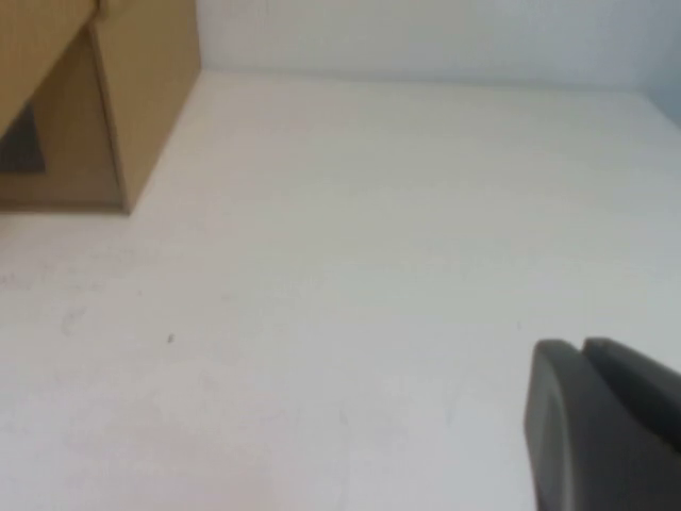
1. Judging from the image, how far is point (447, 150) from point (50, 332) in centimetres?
About 36 centimeters apart.
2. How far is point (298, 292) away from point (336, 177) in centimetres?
It comes to 16 centimeters.
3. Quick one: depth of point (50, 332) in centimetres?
Somewhere near 35 centimeters.
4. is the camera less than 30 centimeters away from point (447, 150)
nope
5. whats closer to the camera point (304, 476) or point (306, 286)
Point (304, 476) is nearer.
